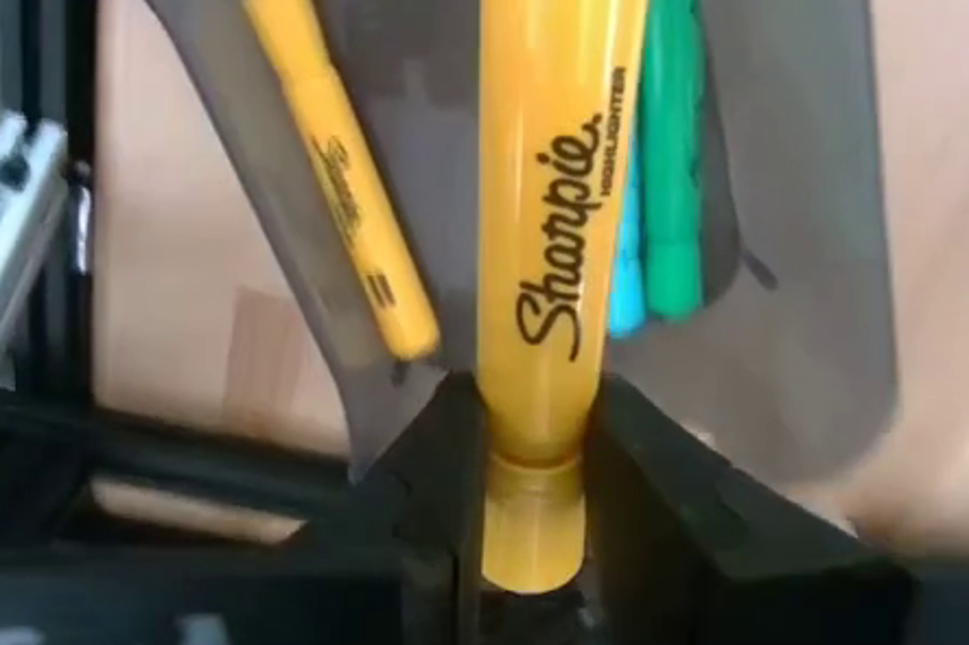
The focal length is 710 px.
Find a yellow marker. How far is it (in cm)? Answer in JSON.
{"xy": [278, 5], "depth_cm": 18.7}
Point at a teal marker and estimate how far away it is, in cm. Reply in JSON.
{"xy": [672, 57], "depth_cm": 19.0}
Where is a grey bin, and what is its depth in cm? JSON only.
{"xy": [768, 370], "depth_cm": 25.5}
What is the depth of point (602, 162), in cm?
7.4
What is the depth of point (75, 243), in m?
0.242
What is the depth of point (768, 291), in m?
0.242
